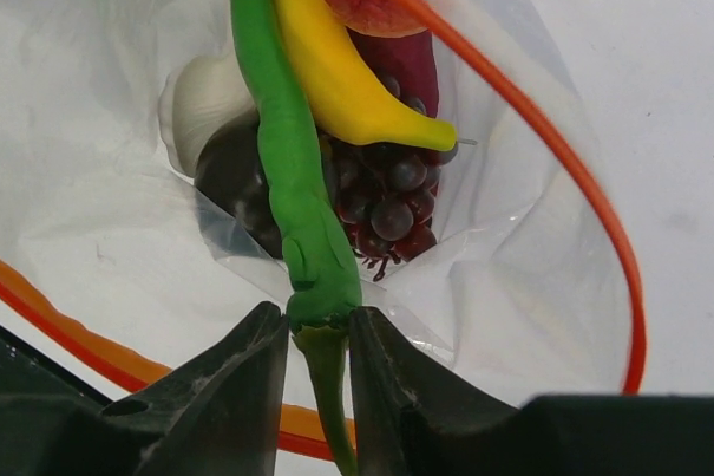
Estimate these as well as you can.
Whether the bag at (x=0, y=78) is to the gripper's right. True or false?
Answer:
False
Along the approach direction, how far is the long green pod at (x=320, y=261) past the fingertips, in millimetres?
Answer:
10
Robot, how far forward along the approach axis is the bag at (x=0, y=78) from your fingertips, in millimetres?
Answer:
183
